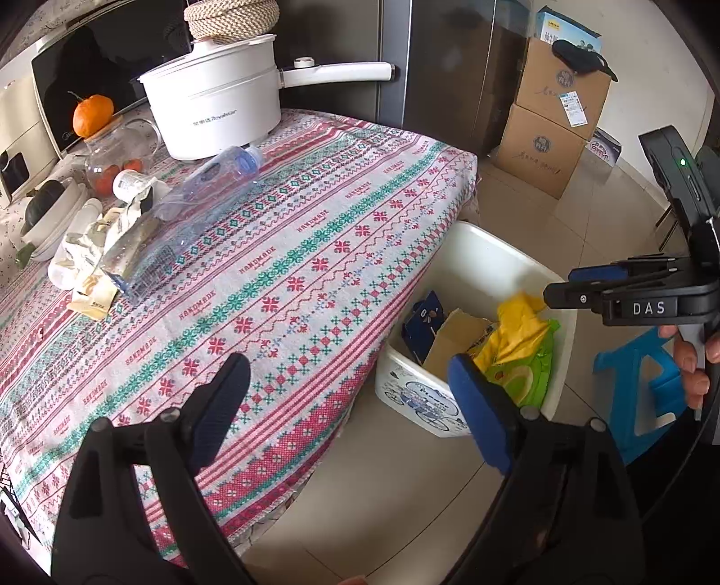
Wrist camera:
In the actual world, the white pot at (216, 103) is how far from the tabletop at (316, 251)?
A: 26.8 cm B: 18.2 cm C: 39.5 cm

A: 26.8 cm

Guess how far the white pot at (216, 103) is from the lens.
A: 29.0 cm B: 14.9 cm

A: 29.0 cm

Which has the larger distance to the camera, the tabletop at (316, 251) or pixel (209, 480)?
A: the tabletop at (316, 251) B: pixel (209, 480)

A: the tabletop at (316, 251)

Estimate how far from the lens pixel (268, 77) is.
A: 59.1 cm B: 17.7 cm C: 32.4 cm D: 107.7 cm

C: 32.4 cm

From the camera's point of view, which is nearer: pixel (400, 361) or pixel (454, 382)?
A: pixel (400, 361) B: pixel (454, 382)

B: pixel (454, 382)

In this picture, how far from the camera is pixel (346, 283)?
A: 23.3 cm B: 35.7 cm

A: 23.3 cm

